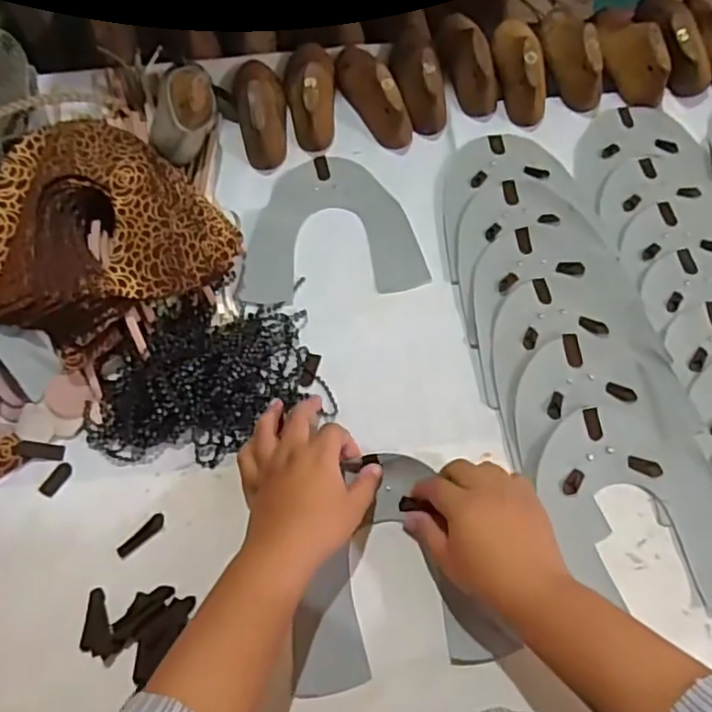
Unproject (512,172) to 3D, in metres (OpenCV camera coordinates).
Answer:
(0.153, -0.179, 0.605)

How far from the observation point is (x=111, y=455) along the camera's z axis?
490 millimetres

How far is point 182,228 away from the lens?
0.50 m

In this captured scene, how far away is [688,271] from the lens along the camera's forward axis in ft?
1.83

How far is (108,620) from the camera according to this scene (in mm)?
434

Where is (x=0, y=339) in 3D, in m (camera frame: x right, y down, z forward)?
(-0.275, -0.012, 0.480)

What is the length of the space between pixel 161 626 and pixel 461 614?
209 mm

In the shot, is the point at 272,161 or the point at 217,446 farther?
the point at 272,161

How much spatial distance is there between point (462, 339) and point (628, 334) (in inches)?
5.42

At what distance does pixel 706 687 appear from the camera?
313 millimetres

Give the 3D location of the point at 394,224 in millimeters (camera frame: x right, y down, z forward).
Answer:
(36, -125, 588)

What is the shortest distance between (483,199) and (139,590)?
0.45m

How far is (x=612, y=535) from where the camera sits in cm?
46.0

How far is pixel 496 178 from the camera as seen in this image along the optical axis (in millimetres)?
603

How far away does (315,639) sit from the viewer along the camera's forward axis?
0.43 meters

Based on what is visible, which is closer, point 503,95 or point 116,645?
point 116,645

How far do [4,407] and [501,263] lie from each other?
0.44m

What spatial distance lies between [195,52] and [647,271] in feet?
1.90

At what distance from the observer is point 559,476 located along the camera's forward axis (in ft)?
1.56

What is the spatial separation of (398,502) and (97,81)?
1.787 feet

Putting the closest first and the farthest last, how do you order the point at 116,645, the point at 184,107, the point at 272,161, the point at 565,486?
the point at 116,645 → the point at 565,486 → the point at 184,107 → the point at 272,161

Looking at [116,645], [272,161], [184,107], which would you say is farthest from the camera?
[272,161]

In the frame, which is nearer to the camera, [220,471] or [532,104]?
[220,471]
